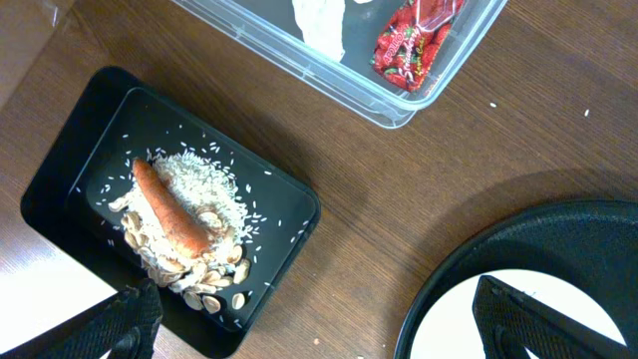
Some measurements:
Out of the spot at [616, 134] and the spot at [37, 118], the one further from the camera is the spot at [37, 118].
The spot at [234, 169] sits 13.6 in from the camera.
Along the optical axis, the spot at [368, 55] is offset behind the spot at [521, 325] by 10.1 in.
Between the spot at [266, 253] and the spot at [616, 134], the distance is 14.3 in.
